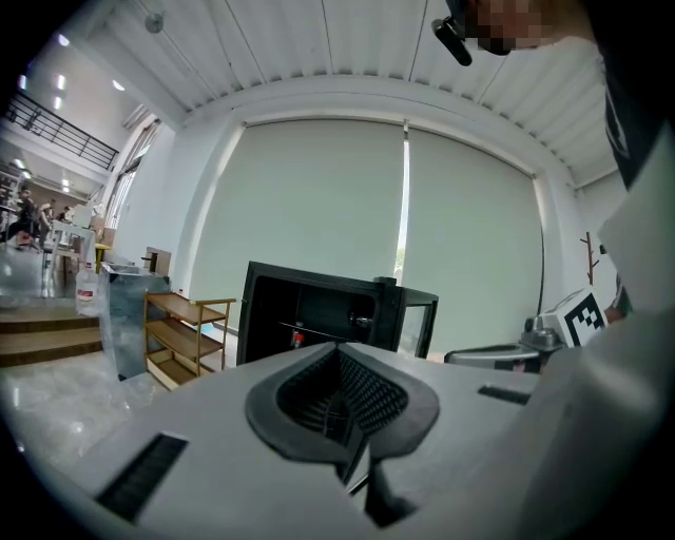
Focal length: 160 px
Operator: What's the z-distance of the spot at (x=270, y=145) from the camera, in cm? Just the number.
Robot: 130.2
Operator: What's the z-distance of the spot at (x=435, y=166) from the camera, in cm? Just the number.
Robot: 113.3
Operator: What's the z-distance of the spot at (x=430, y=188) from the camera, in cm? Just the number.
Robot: 111.8
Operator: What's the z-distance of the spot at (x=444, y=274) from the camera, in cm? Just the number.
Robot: 104.9
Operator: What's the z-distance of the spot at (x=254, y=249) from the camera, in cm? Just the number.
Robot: 119.3
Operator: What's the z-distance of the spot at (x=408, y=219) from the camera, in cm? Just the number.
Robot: 111.1
